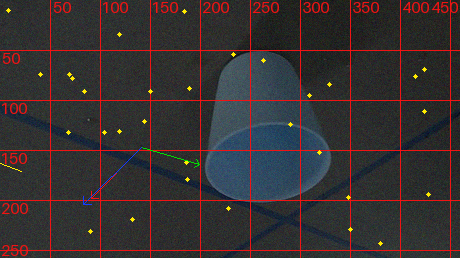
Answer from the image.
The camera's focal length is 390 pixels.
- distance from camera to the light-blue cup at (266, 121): 0.211 meters
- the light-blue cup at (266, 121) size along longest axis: 0.100 meters
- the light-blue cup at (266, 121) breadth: 0.070 meters
